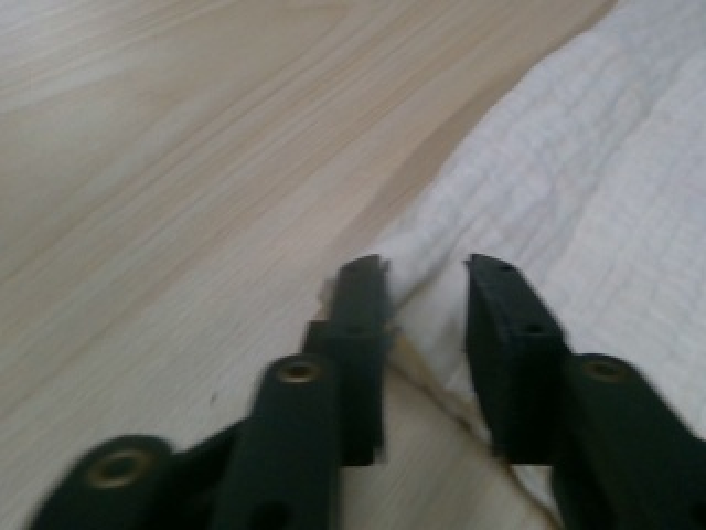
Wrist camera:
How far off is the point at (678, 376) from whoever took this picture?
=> roughly 5 inches
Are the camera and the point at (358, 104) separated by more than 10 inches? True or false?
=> false
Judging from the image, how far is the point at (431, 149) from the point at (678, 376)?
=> roughly 4 inches
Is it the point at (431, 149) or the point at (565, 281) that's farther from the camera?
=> the point at (431, 149)
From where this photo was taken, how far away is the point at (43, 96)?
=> roughly 6 inches
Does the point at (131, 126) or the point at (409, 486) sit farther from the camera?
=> the point at (131, 126)
